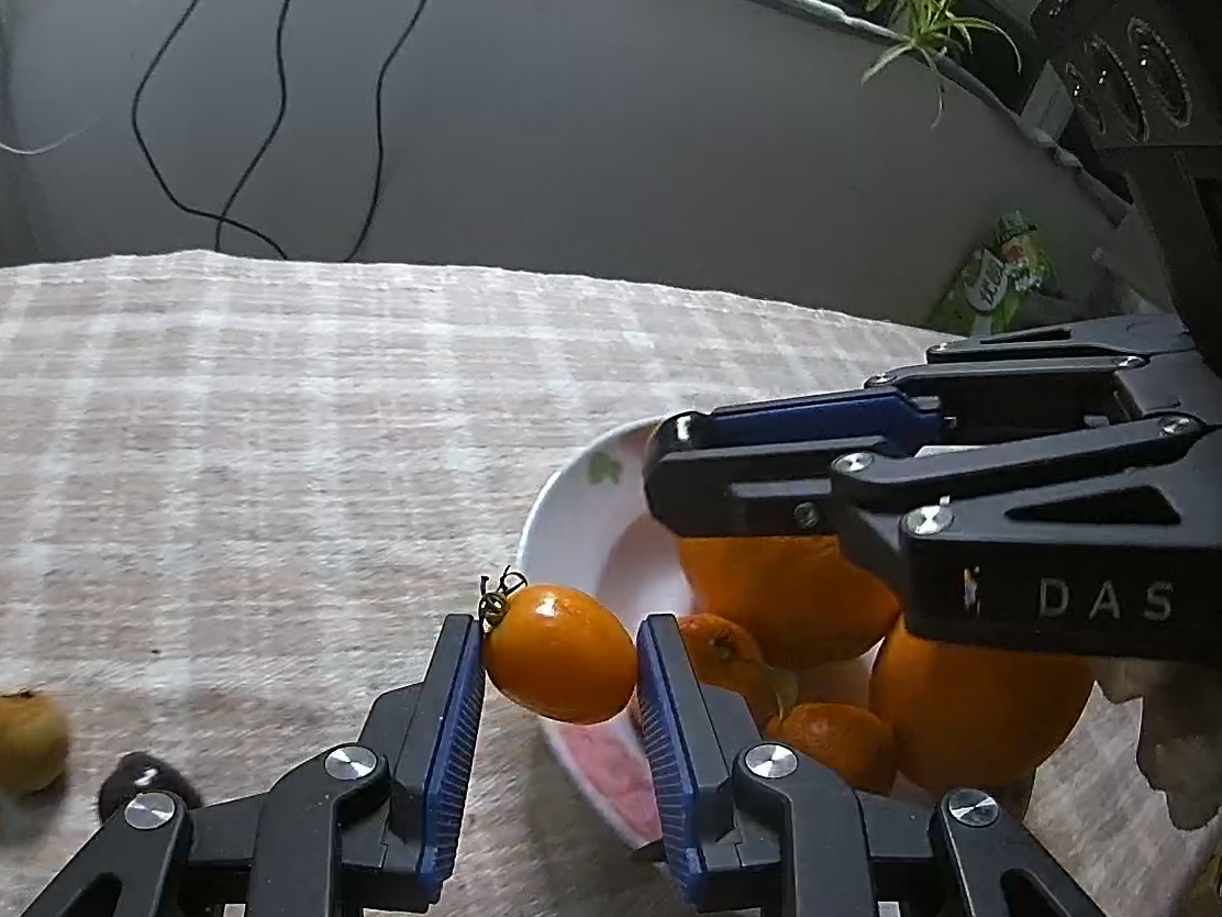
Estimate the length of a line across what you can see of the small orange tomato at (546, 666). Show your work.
Actual span ~ 2.4 cm
Endpoints: (532, 713), (572, 587)
Apparent span = sqrt((572 - 532)**2 + (713 - 587)**2) = 132 px
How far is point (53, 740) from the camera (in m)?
0.116
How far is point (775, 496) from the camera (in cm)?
12.3
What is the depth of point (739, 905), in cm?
6.7
